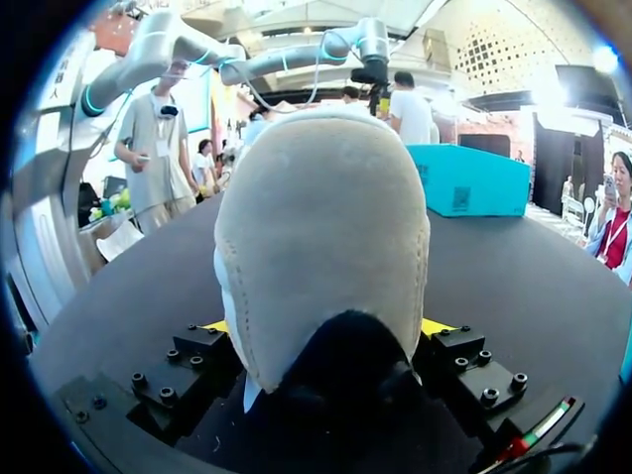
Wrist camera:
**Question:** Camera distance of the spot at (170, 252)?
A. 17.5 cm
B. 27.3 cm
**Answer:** B

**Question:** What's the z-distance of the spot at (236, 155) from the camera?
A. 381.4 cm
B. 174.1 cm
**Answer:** A

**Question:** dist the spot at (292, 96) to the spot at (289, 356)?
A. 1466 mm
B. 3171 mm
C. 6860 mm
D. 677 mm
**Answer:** C

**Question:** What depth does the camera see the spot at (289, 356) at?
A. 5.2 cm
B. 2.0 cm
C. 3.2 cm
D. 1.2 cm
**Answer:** A

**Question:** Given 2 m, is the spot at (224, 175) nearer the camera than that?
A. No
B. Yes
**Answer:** A

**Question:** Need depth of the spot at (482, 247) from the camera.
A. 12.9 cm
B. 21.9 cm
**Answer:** B

